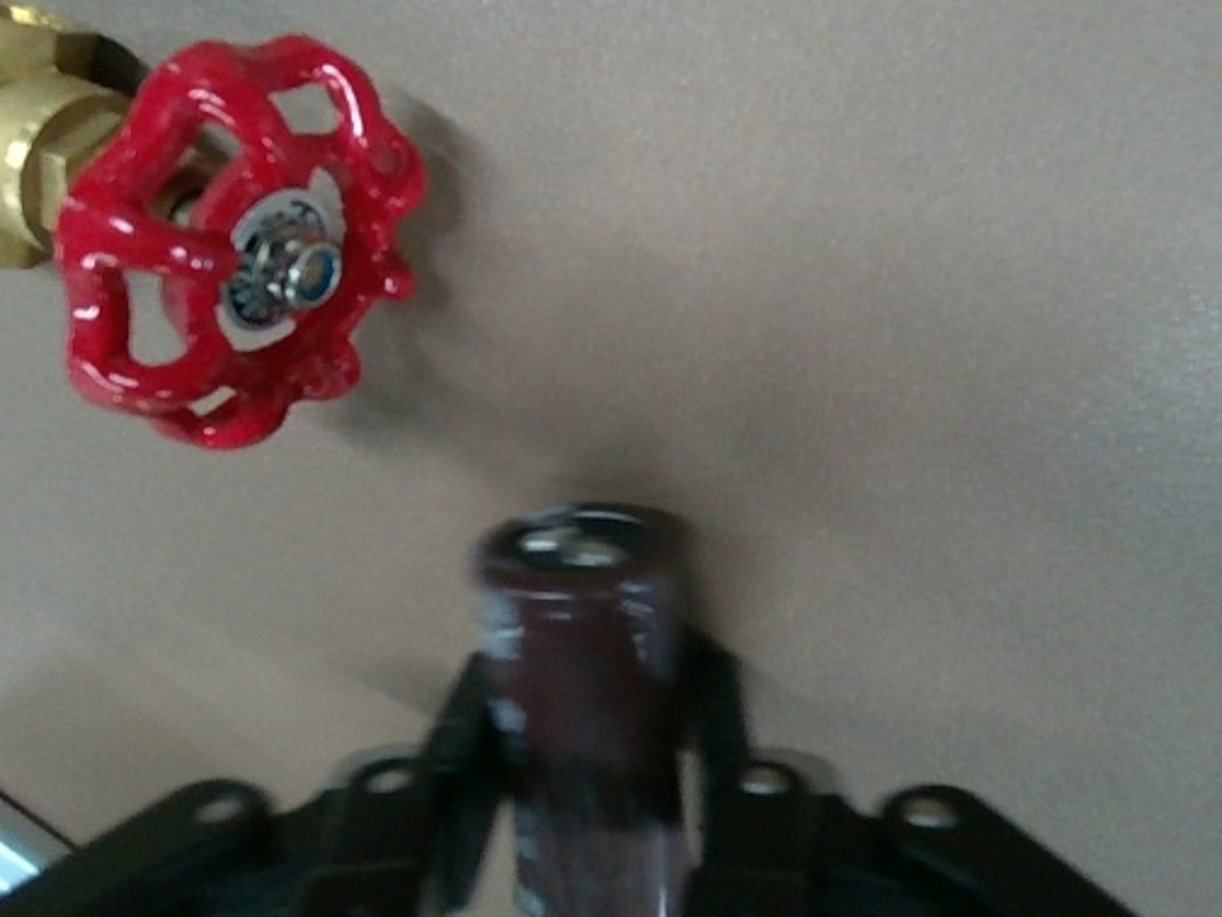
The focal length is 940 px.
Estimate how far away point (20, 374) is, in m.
0.15
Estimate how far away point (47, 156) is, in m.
0.12
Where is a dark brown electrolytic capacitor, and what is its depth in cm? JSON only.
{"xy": [580, 581], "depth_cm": 12.3}
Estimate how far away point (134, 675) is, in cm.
16.6
